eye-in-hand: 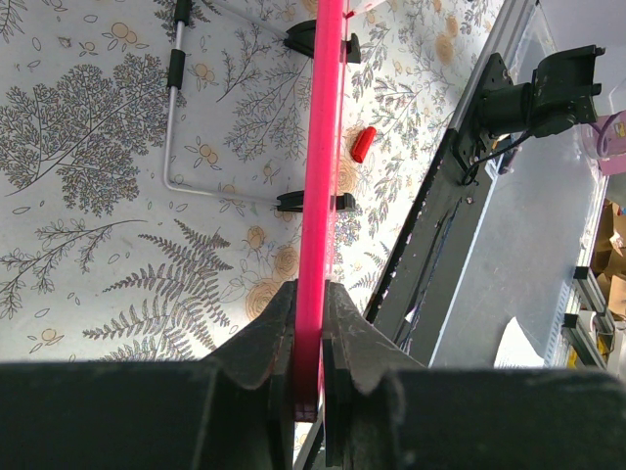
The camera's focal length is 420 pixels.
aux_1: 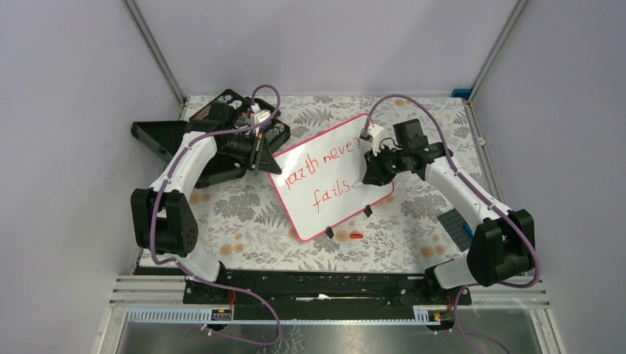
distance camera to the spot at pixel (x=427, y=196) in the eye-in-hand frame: 51.5 cm
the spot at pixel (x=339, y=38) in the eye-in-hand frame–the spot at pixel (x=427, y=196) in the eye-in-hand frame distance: 43.5 cm
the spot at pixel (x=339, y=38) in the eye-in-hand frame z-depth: 10.1 cm
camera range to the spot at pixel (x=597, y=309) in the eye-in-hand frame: 90.3 cm
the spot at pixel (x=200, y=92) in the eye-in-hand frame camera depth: 32.3 cm
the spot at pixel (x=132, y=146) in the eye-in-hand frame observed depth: 29.0 cm
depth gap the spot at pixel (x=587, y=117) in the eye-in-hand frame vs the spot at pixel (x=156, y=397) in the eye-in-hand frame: 45.1 cm
